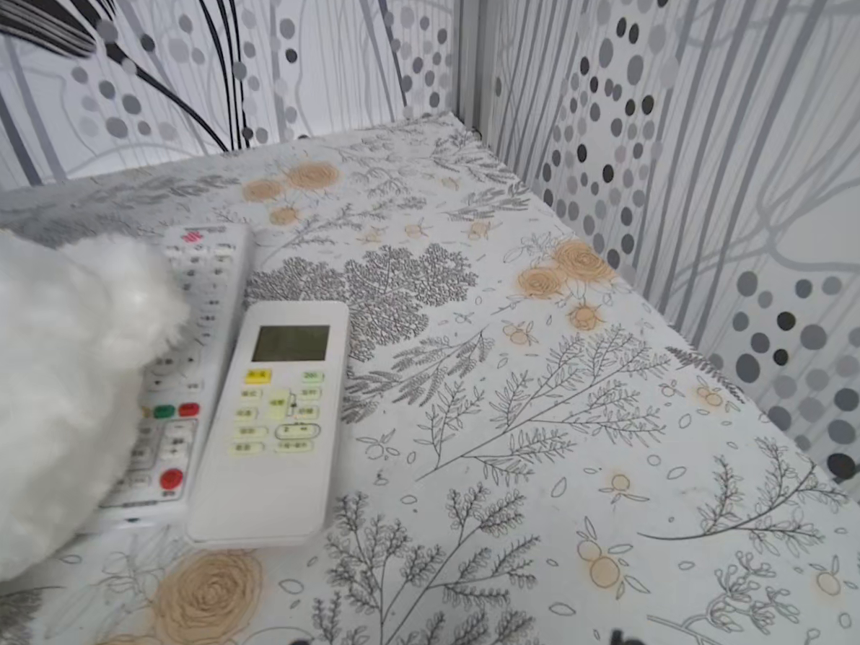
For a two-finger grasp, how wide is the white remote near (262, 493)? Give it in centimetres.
My estimate is 5.4 centimetres.
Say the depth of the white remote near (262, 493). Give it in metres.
0.196 metres.
